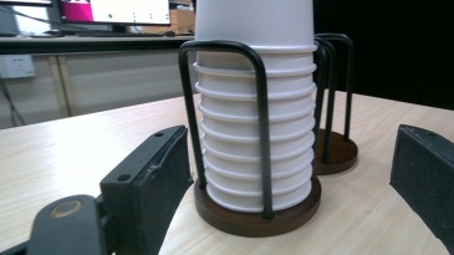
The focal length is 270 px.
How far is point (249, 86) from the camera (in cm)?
16.2
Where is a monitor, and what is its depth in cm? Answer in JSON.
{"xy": [120, 0], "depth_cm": 145.8}
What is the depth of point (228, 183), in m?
0.189
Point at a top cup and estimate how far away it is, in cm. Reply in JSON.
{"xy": [253, 8], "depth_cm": 15.1}
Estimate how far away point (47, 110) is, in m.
1.189
